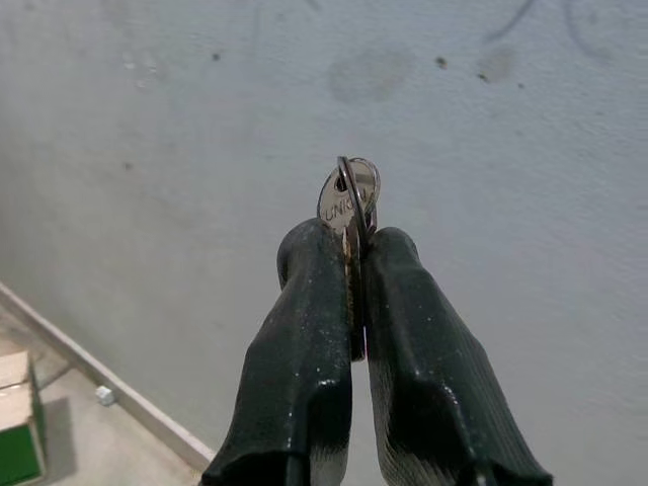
Query: camera to the point at 443,84 distance pls
In centimeters, please. Roughly is fine. Format: JSON
Result: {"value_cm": 32}
Query: What's the depth of the point at 353,23 in this frame in centimeters? Roughly is fine. Format: JSON
Result: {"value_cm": 34}
Query: If you measured straight from the point at 212,277 to the point at 353,23 with a ruler, what would you get in centimeters? Roughly is fine. Format: JSON
Result: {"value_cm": 37}
